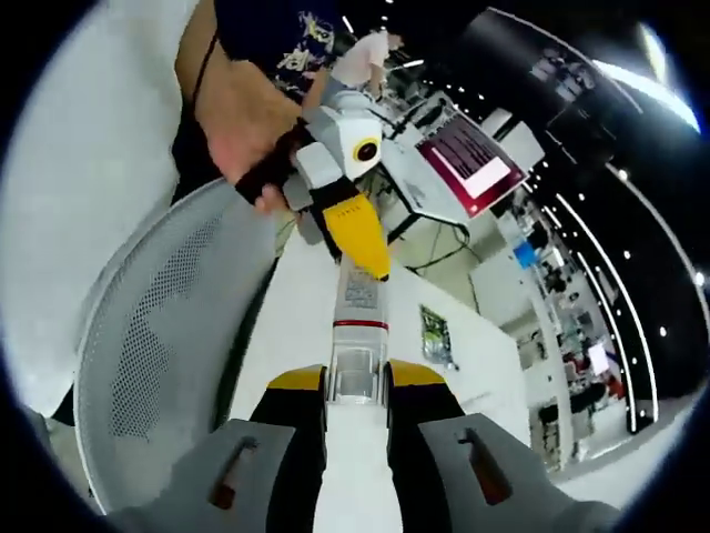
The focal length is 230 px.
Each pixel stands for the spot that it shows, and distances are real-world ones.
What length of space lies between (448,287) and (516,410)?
1.906 meters

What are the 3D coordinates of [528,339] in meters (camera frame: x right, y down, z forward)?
(3.007, 1.352, 3.137)

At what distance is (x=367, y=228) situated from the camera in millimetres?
127

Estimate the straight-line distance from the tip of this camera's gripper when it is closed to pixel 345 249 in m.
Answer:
0.065

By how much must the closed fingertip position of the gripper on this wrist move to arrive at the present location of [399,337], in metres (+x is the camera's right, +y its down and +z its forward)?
(0.080, 0.104, 0.349)

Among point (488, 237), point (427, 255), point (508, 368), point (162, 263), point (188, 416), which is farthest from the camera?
point (488, 237)

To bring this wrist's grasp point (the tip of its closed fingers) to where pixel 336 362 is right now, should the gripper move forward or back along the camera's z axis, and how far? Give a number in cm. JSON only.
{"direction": "back", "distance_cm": 2.6}

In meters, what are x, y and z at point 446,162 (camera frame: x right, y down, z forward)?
(0.282, -0.312, 0.653)

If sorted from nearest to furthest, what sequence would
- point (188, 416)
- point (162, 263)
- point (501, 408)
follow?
point (162, 263), point (188, 416), point (501, 408)

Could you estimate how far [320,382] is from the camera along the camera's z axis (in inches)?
3.39

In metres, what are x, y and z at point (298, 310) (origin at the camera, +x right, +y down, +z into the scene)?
(-0.093, 0.078, 0.366)

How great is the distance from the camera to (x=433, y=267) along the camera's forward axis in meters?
2.483

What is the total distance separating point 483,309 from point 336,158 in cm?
300.9

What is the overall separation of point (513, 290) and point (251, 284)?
2882mm

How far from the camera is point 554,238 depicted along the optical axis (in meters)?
4.053

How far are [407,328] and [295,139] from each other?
452mm

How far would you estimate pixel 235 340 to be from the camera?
0.924 ft

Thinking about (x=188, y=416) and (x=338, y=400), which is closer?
(x=338, y=400)

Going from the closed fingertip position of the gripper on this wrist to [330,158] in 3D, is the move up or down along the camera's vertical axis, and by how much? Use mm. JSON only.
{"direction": "up", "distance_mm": 122}

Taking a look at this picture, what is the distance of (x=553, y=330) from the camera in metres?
2.345

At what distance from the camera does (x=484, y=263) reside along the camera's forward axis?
2.884 metres

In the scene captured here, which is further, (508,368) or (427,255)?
(427,255)

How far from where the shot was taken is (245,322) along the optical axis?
1.039ft

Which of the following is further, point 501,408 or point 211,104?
point 501,408

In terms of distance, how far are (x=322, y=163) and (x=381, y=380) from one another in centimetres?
12.7

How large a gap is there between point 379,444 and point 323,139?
0.427m

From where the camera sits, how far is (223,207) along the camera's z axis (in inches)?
8.34
